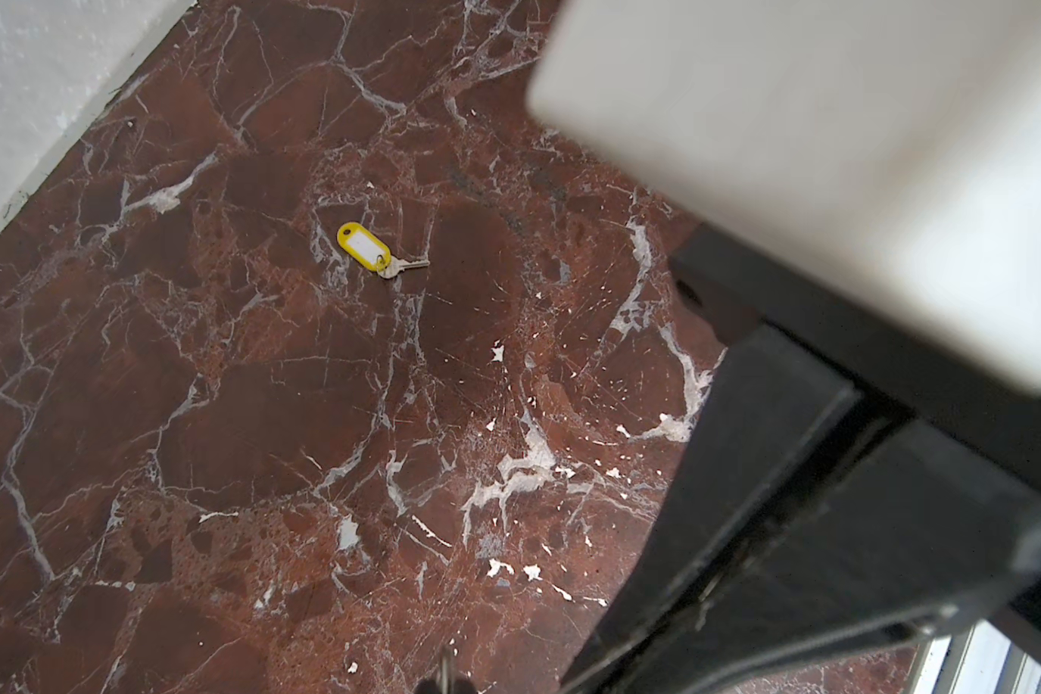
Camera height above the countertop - 34.7cm.
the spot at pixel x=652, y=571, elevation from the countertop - 24.6cm.
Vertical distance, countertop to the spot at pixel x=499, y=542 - 0.0cm.
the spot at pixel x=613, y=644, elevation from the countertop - 23.9cm.
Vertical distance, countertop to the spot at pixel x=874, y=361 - 27.1cm.
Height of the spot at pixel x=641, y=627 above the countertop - 24.3cm.
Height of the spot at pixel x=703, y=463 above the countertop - 25.4cm.
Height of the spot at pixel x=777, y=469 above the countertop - 26.2cm.
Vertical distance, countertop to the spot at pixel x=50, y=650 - 0.0cm.
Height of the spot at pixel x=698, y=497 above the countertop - 25.2cm.
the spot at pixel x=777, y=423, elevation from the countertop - 26.3cm.
